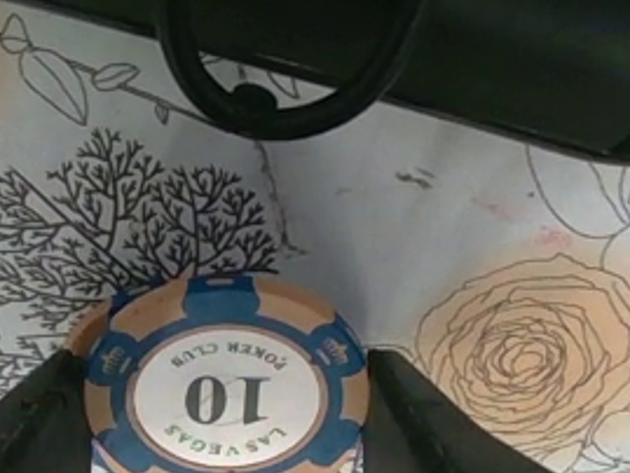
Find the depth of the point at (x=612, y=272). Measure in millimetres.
roughly 154 millimetres
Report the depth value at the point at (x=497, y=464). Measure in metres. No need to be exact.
roughly 0.10 metres
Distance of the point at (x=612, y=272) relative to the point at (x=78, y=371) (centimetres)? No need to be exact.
roughly 8 centimetres
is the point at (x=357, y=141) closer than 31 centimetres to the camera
yep
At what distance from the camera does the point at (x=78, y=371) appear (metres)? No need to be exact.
roughly 0.14 metres
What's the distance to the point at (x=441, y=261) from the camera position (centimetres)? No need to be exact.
roughly 15 centimetres
